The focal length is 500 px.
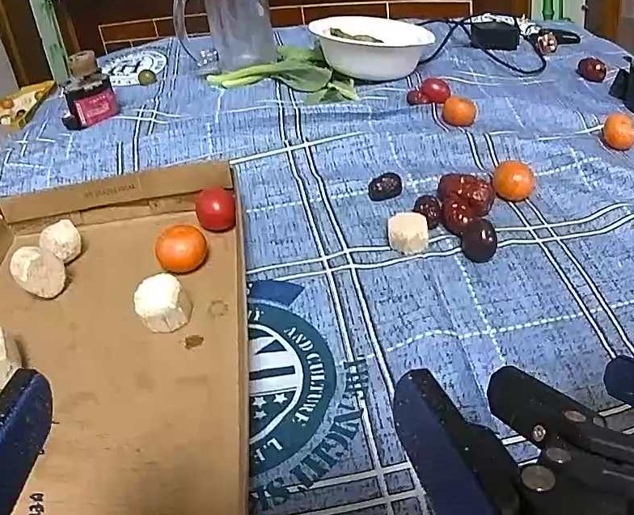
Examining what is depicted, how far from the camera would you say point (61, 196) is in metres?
0.355

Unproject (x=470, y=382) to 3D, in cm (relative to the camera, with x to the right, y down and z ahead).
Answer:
(8.0, 6.3, 24.0)

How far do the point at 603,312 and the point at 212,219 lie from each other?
26.9 cm

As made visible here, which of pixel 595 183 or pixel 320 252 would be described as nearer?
pixel 320 252

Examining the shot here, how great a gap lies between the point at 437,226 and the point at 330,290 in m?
0.099

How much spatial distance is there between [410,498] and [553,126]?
0.395 m

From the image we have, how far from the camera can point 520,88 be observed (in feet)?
1.716

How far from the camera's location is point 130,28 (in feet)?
3.762

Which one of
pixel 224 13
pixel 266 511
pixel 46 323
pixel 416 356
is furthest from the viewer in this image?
pixel 224 13

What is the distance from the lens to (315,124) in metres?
0.461

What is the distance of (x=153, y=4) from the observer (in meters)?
1.083

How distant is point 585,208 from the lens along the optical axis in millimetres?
346

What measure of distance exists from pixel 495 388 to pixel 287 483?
104 mm

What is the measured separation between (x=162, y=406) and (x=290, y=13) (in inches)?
40.16

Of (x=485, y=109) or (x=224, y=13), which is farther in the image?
(x=224, y=13)

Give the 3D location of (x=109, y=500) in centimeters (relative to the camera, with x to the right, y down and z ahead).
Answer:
(-9.1, 11.4, 19.6)

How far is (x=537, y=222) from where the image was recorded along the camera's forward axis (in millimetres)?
345

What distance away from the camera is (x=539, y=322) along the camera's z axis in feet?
0.900

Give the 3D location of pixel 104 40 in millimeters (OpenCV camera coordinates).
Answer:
(-567, -603, 1189)

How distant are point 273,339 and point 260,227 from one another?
10.8 cm

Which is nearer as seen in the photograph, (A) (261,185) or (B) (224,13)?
(A) (261,185)

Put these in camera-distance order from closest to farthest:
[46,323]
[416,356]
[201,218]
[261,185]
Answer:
[416,356]
[46,323]
[201,218]
[261,185]

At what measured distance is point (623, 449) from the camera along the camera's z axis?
10.0 cm
